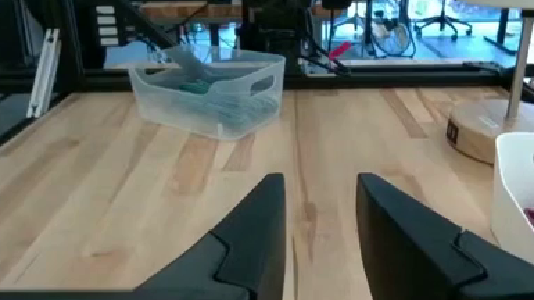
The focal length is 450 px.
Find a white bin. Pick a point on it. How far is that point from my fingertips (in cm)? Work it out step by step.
Where the fingertips would meet: pixel (329, 200), depth ≈ 10.9 cm
White bin: pixel (221, 107), depth ≈ 56.3 cm
Ahead = object depth − fingertip depth = 56.3 − 10.9 = 45.4 cm
Right of the fingertips ≈ -9.1 cm
Down from the fingertips ≈ -3.7 cm
Distance = √(ahead² + right² + down²) = √(45.4² + (-9.1)² + (-3.7)²) = 46.5 cm
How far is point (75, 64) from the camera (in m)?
0.745
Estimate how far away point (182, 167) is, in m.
0.509
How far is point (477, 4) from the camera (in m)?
0.471
